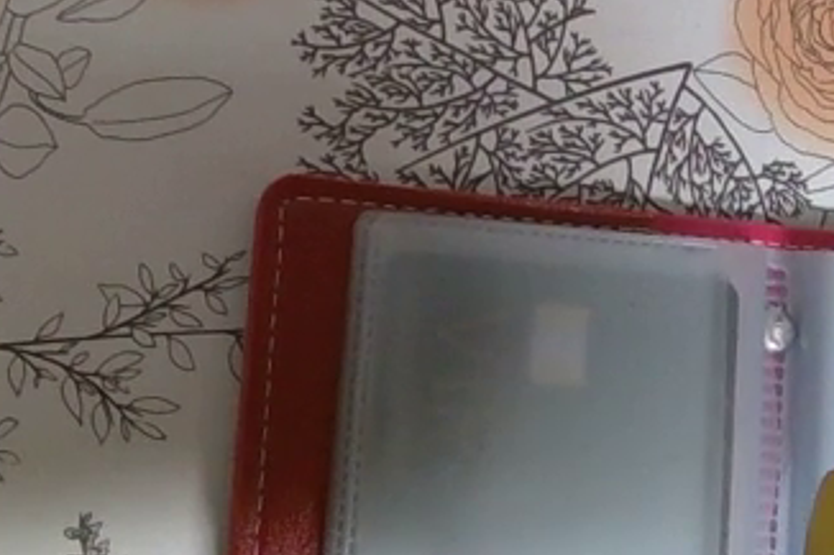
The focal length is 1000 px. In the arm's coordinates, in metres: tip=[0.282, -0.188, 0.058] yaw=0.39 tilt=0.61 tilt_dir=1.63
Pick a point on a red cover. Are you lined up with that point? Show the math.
Red cover: at (308, 216)
Where the gripper would land if lowered vertically: (253, 445)
Error right in the image ≈ 0.007 m
Error up in the image ≈ 0.031 m
Image right, in the arm's axes = (cos(yaw), sin(yaw)) = (cos(0.39), sin(0.39)) = (0.925, 0.380)
Image up, in the arm's axes = (-sin(yaw), cos(yaw)) = (-0.380, 0.925)
Move = error right * image right + error up * image up = 0.007 * (0.925, 0.380) + 0.031 * (-0.380, 0.925) = (-0.005, 0.031) m
Target = tip + move = (0.282, -0.188) + (-0.005, 0.031) = (0.277, -0.157) m
Distance to move = sqrt((-0.005)^2 + 0.031^2) = 0.031 m
Lined up (within 0.02 m)? 0.031 >= 0.02, so no
